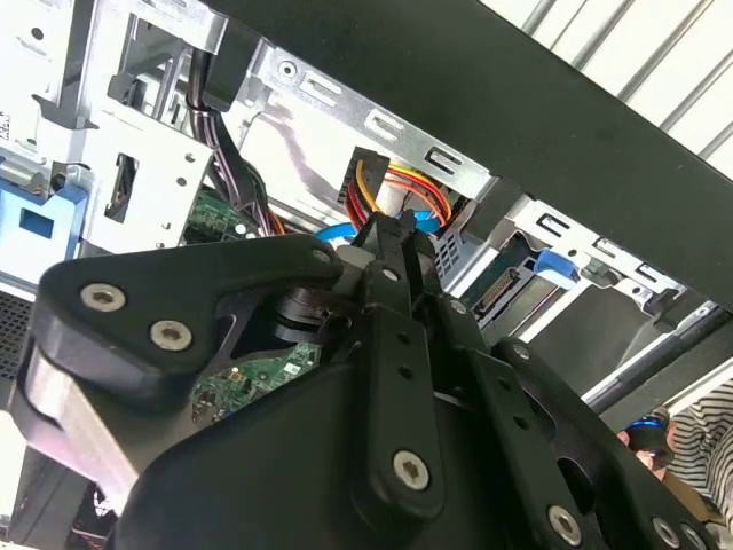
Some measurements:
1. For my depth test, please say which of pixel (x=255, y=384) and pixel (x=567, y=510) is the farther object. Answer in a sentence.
Pixel (x=255, y=384) is deeper.
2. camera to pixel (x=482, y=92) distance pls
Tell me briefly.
0.129 m, roughly.
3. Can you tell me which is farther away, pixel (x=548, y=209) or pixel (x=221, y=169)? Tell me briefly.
Farther: pixel (x=221, y=169)
